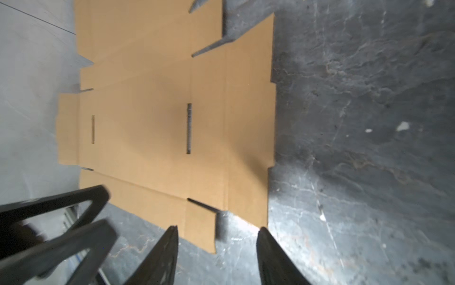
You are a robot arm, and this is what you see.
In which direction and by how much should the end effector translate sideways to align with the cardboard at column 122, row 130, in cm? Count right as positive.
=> -16.5
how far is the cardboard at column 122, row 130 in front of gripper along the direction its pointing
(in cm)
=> 20.2
